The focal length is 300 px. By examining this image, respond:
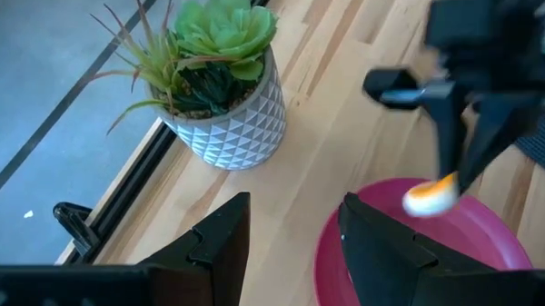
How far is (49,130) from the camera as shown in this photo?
1.719 m

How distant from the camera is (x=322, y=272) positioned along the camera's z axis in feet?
0.982

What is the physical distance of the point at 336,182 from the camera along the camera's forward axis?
353mm

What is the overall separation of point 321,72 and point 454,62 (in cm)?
20.7

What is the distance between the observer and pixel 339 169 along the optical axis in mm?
360

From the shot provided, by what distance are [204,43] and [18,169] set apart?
196.7 cm

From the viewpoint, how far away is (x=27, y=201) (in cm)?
155.5

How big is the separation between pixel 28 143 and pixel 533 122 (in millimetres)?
2208

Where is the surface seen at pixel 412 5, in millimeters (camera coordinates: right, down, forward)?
(212, -222, 443)

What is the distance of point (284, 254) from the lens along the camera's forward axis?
330 mm

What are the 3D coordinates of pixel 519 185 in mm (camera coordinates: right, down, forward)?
(272, 36, 320)

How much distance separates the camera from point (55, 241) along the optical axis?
1430 mm

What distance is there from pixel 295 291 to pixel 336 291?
45 millimetres

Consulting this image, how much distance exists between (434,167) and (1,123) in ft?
7.810

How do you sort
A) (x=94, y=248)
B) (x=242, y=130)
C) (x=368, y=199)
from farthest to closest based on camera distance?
(x=94, y=248) → (x=368, y=199) → (x=242, y=130)

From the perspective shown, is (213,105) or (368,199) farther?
(368,199)

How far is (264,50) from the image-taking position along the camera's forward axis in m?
0.279

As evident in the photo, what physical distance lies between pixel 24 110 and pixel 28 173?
1.522ft

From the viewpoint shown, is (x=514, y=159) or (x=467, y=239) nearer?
(x=467, y=239)

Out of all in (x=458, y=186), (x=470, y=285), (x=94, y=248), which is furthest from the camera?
(x=94, y=248)

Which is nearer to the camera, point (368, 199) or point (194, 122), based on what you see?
point (194, 122)

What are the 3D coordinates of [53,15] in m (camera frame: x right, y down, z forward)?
(-1.587, -0.992, 2.124)

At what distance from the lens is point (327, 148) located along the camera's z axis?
37.3 centimetres
